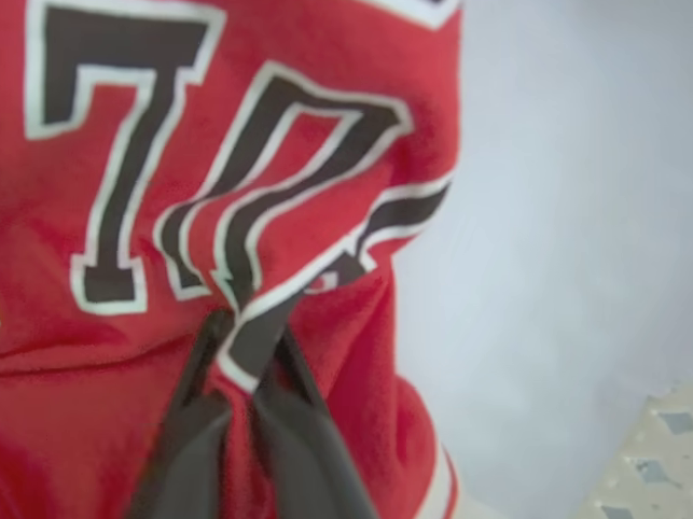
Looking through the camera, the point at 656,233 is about 27 cm away.
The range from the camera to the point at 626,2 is 25 cm.
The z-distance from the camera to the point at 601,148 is 25 cm.
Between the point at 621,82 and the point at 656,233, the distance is 7 cm.
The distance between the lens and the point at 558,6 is 24 cm.
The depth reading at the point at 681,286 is 28 cm.
